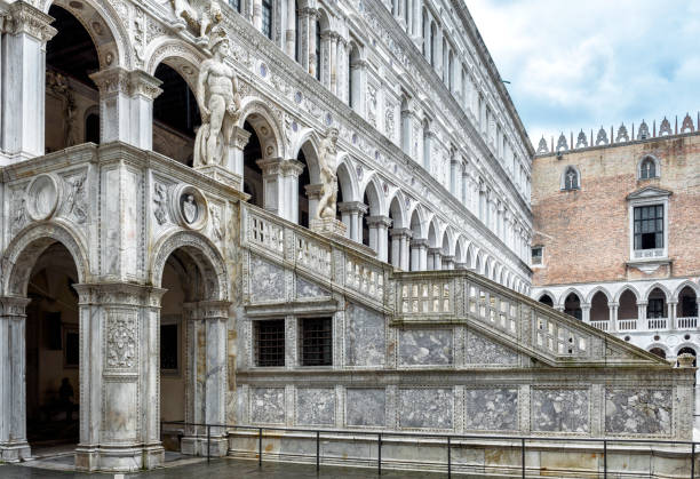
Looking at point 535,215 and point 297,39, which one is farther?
point 535,215

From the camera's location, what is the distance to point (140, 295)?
40.0ft

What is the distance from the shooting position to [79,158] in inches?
477

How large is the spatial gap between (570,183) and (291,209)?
135ft

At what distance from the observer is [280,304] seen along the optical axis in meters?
14.4

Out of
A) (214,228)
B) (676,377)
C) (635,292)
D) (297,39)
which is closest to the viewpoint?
(676,377)

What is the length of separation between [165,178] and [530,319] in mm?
6724

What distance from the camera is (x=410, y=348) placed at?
13.4 metres

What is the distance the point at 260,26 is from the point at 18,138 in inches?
329

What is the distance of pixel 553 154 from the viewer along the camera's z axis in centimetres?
5881

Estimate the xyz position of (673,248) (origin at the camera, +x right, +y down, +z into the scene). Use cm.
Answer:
(2191, 62, 5091)

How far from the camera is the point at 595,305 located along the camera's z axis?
5431 cm

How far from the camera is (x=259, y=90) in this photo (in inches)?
754

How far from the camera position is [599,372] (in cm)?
1210

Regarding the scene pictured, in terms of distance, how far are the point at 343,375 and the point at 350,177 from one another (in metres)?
11.3

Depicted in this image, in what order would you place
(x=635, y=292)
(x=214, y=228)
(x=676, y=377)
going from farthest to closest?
(x=635, y=292)
(x=214, y=228)
(x=676, y=377)

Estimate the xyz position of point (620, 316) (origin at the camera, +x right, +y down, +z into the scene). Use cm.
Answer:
(1896, 537, 5262)

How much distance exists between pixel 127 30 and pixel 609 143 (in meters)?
47.3

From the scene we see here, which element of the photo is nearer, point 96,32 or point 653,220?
point 96,32

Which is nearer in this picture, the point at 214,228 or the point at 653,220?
the point at 214,228

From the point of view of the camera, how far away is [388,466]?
13.0m

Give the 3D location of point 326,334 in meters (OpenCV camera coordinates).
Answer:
(-0.45, 1.80, 14.25)

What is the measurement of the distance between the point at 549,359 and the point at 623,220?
44.2 metres
